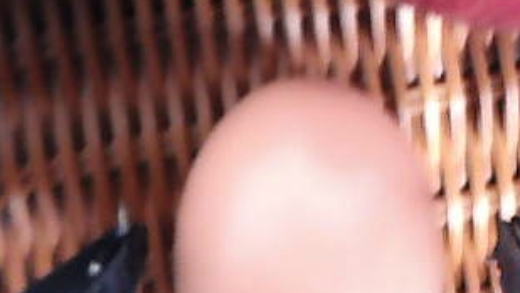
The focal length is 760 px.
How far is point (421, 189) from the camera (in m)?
0.118
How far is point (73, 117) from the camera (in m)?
0.139
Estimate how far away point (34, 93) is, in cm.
13.8
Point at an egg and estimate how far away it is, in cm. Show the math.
Position in the image: (312, 246)
Opposite edges: (174, 271), (445, 271)
Span in the image = 445 - 174 = 271 px
True span: about 4.2 cm
Depth = focal length * true span / span in the image = 760 * 4.2 / 271 = 11.8 cm
